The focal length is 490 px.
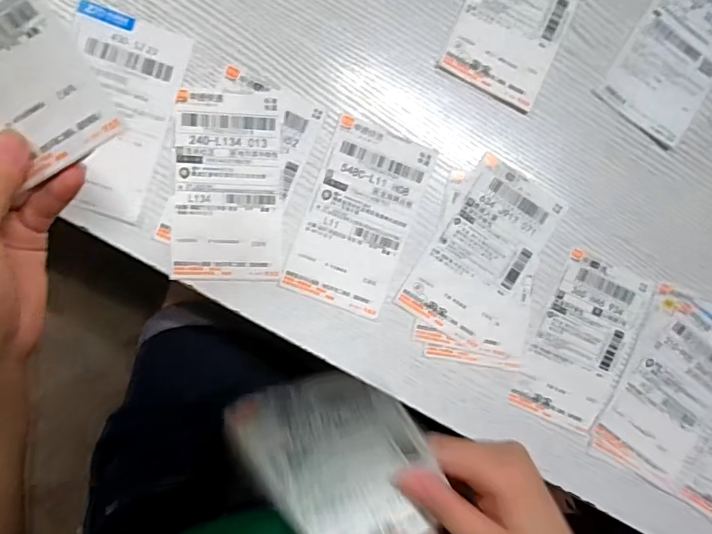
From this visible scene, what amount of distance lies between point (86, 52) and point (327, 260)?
0.21 meters

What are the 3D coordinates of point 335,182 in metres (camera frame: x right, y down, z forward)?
(-0.015, -0.060, 0.346)

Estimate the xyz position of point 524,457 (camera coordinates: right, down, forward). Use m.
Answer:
(0.096, 0.109, 0.283)

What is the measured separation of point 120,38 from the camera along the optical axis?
0.32m

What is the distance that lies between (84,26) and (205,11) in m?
0.08

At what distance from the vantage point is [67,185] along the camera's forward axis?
0.756 ft

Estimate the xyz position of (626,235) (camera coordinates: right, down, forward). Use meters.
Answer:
(0.207, -0.024, 0.380)

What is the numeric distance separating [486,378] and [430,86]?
0.721 feet

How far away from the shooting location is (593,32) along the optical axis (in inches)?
14.29

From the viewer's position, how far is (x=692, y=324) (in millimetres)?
392

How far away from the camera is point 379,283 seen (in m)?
0.35

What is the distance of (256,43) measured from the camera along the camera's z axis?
1.090 feet

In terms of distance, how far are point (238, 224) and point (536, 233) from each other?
21.9 centimetres

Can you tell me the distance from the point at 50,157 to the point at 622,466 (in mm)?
440

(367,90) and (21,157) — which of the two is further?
(367,90)

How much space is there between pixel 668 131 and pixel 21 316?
44.6 centimetres

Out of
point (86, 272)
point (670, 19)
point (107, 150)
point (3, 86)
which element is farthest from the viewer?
point (86, 272)

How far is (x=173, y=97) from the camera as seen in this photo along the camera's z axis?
1.067 ft

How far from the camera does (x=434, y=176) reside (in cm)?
35.5

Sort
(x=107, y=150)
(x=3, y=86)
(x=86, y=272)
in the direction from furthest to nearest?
(x=86, y=272) → (x=107, y=150) → (x=3, y=86)

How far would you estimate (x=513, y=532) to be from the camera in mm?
258

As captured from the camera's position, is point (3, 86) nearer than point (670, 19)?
Yes

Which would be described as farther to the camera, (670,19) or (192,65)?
(670,19)
